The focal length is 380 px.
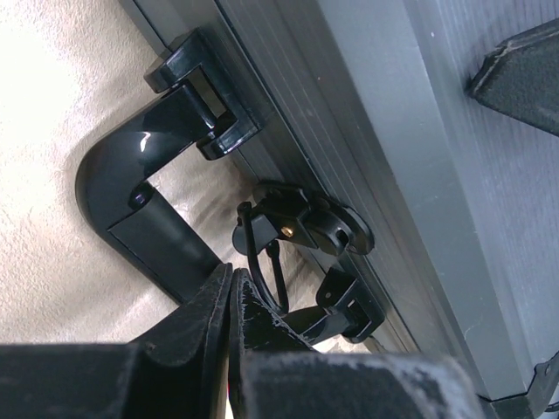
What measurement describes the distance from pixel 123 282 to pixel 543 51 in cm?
15.2

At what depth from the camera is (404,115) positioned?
0.092m

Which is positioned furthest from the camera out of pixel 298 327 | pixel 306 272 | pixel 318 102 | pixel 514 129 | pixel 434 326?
pixel 306 272

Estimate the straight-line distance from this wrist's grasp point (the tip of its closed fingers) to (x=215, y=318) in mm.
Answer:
58

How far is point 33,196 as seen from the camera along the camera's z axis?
0.125 meters

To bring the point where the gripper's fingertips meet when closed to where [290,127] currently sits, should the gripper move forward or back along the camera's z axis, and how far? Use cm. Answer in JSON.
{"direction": "back", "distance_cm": 3.2}

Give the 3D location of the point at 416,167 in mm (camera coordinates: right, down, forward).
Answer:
(35, -11, 101)

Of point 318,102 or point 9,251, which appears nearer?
point 318,102

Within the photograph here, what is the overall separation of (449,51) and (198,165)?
106mm

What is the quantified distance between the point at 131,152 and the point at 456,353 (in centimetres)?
15.4

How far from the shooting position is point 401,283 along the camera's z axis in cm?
15.0

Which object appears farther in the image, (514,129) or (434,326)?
(434,326)

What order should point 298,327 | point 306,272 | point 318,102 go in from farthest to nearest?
point 306,272 > point 298,327 > point 318,102

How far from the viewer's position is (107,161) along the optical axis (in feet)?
0.382

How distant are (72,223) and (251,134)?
0.075 metres

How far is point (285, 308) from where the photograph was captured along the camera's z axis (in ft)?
0.636

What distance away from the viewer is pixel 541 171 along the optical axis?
143 mm

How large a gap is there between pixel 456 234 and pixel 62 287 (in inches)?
5.42

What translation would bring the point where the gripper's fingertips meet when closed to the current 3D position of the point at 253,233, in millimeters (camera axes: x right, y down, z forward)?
(7, -15, 12)

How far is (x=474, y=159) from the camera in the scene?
10.9 cm

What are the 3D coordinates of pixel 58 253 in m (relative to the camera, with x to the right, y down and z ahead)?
(-0.082, 0.016, 0.133)

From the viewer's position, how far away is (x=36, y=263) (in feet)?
0.422

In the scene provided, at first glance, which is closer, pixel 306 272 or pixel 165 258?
pixel 165 258

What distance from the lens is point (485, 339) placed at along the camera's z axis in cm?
15.2

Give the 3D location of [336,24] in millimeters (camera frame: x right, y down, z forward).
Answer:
(12, -38, 79)

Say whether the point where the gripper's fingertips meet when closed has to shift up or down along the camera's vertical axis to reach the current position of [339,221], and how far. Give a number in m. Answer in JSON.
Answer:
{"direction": "up", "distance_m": 0.021}

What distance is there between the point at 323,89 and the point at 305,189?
50mm
